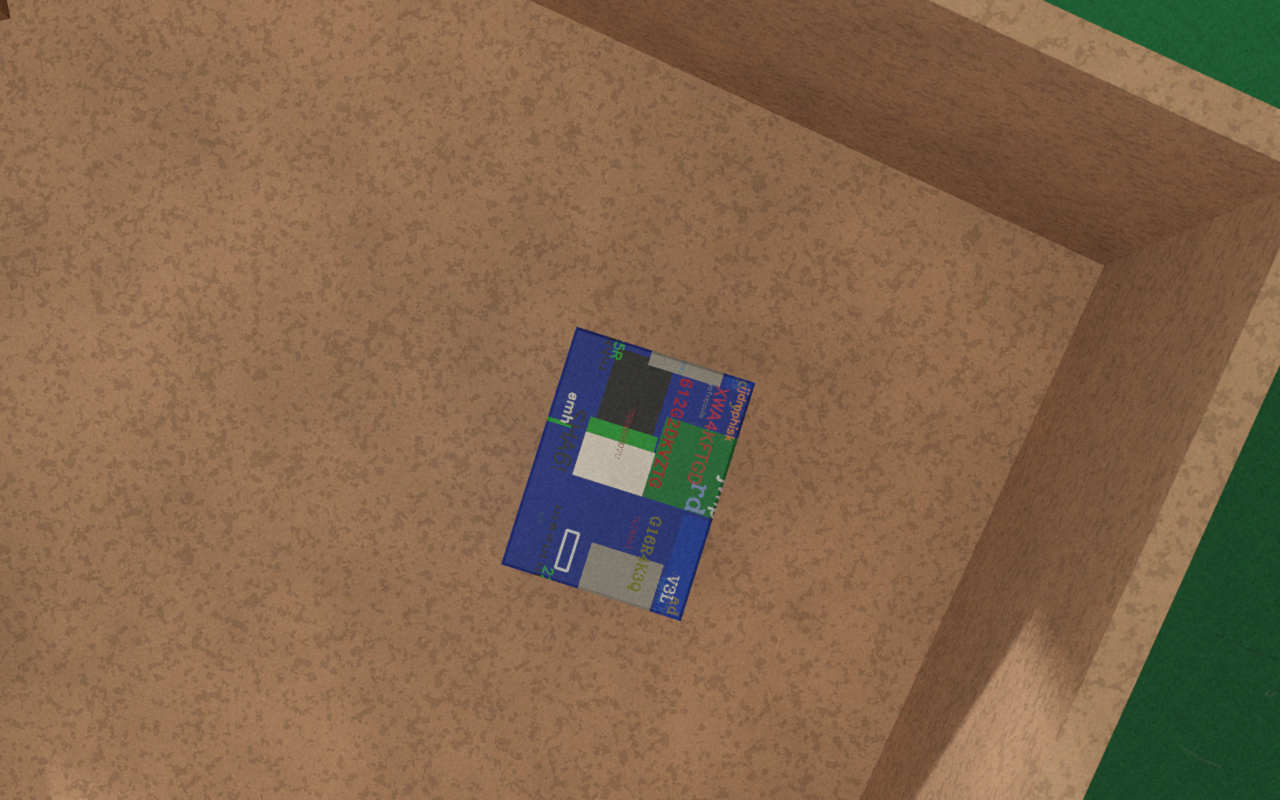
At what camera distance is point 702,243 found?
0.541 meters

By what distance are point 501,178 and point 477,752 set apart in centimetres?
16.7

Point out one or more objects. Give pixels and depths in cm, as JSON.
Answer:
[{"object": "box", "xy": [628, 473], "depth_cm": 48.5}]

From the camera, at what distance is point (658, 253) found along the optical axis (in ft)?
1.773

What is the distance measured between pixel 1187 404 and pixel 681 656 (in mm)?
195

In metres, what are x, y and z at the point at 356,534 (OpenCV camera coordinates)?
(-0.082, 0.039, 0.537)

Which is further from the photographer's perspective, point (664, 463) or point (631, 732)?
point (631, 732)

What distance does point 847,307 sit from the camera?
0.540m

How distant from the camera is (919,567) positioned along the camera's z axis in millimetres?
537

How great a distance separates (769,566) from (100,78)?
242mm

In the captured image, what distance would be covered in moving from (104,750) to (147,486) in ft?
0.253

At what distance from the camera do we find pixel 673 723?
536 mm

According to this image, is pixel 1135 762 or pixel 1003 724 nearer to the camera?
pixel 1003 724

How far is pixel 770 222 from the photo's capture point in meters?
0.541

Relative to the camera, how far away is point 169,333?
1.770 feet

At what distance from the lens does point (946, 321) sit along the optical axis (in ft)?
1.771

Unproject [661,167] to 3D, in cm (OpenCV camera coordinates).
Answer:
(0.6, -6.8, 54.1)

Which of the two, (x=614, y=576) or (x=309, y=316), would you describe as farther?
(x=309, y=316)
